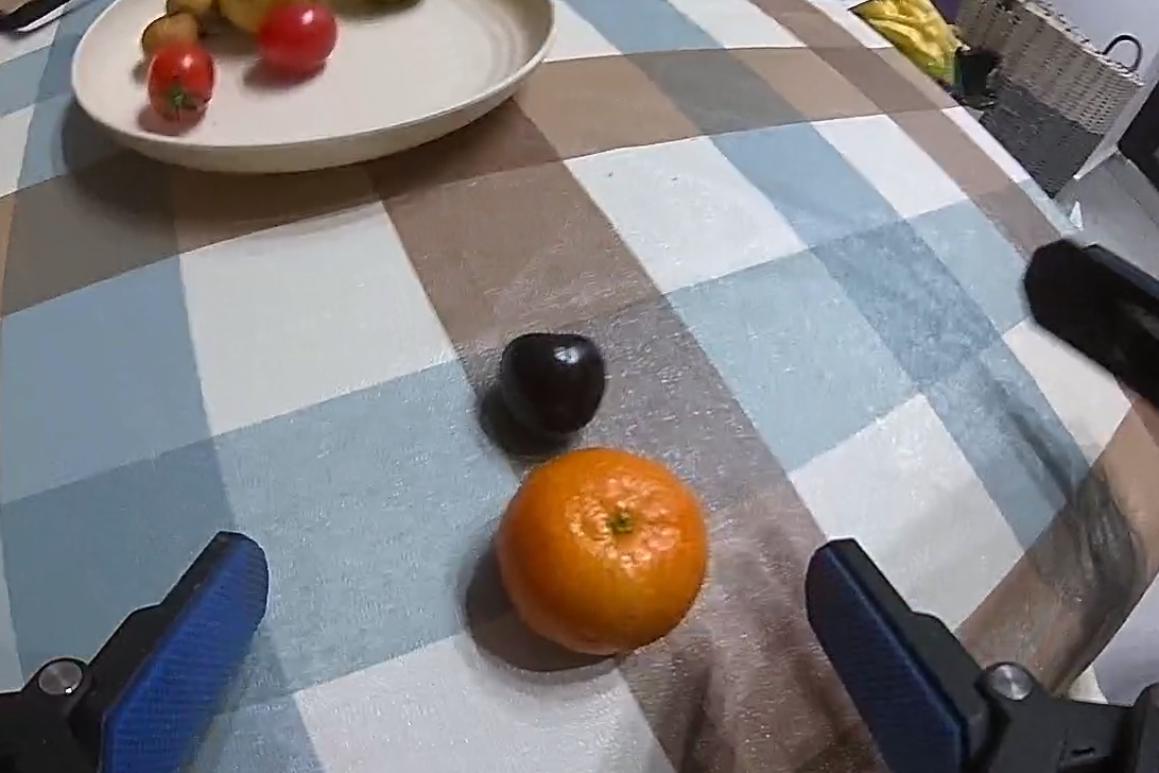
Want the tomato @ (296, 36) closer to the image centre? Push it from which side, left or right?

left

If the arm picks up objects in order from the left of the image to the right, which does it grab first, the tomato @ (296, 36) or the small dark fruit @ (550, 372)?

the tomato

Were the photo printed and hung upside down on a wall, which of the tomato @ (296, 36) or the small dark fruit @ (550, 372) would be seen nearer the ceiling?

the small dark fruit

